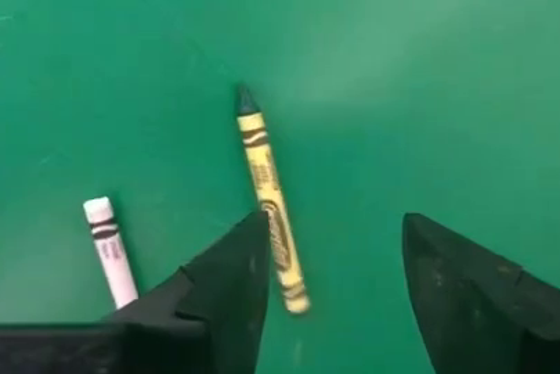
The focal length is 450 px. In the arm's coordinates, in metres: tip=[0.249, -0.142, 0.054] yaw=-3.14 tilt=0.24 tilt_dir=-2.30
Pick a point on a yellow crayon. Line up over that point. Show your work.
Yellow crayon: at (270, 200)
Going straight down, the gripper lands at: (299, 177)
Error right in the picture ≈ -0.012 m
Error up in the picture ≈ -0.007 m
Picture right, in the arm's axes = (cos(yaw), sin(yaw)) = (cos(-3.14), sin(-3.14)) = (-1.000, -0.002)
Picture up, in the arm's axes = (-sin(yaw), cos(yaw)) = (0.002, -1.000)
Move = error right × picture right + error up × picture up = -0.012 × (-1.000, -0.002) + (-0.007) × (0.002, -1.000) = (0.012, 0.007) m
Target = tip + move = (0.249, -0.142) + (0.012, 0.007) = (0.261, -0.135) m
Length of the move = √(0.012² + 0.007²) = 0.014 m
Lined up before moving (within 0.02 m)? 0.014 < 0.02, so yes
